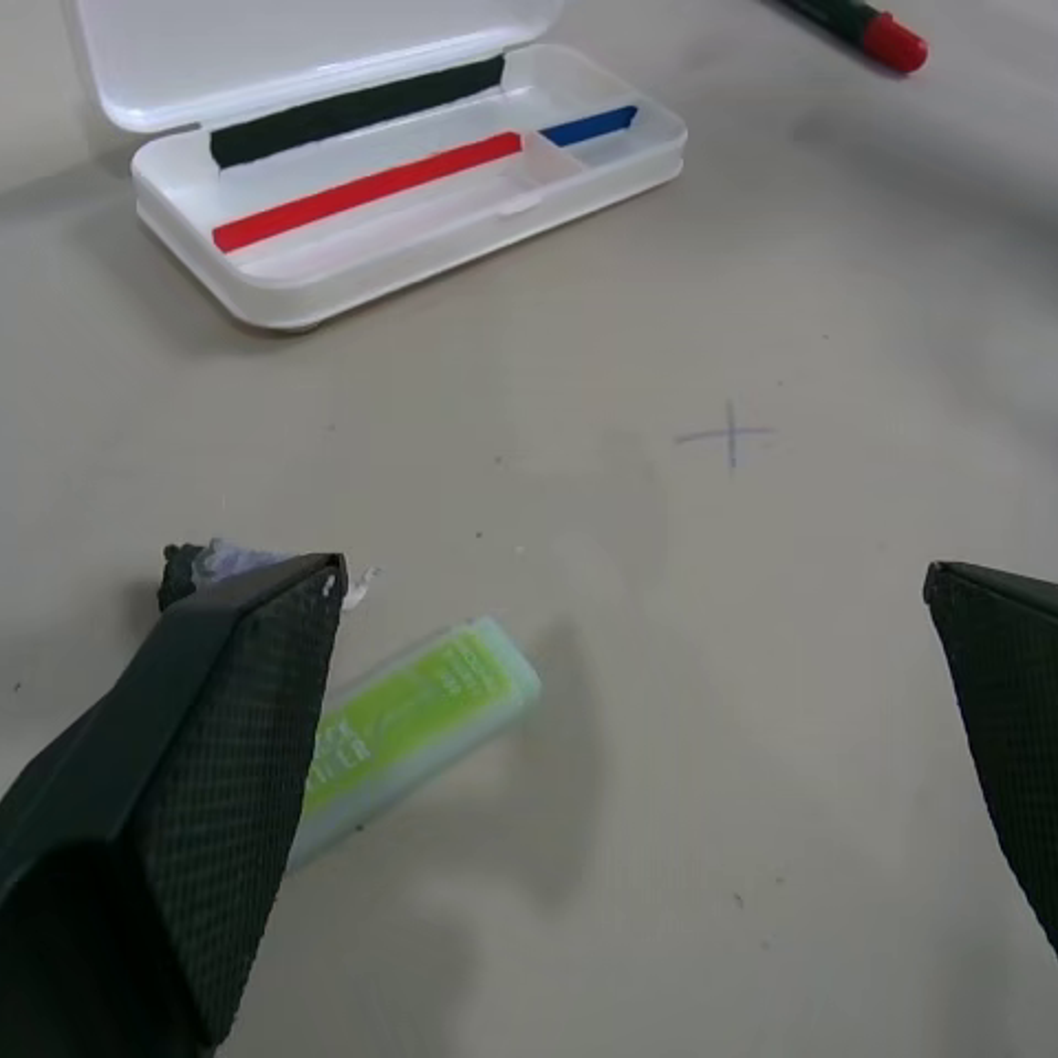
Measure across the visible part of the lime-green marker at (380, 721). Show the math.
Real size ≈ 2.5 cm
Edges: (355, 683), (421, 782)
Apparent size = √((421 - 355)² + (782 - 683)²) = 119 px
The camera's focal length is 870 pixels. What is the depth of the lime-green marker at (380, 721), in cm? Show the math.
Depth = focal length · real size / apparent size = 870 · 2.5 / 119 = 18.3 cm
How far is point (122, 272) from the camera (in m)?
0.257
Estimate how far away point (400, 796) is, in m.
0.170
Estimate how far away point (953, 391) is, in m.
0.282
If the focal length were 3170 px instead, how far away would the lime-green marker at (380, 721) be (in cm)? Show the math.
Depth = focal length · real size / apparent size = 3170 · 2.5 / 119 = 66.6 cm
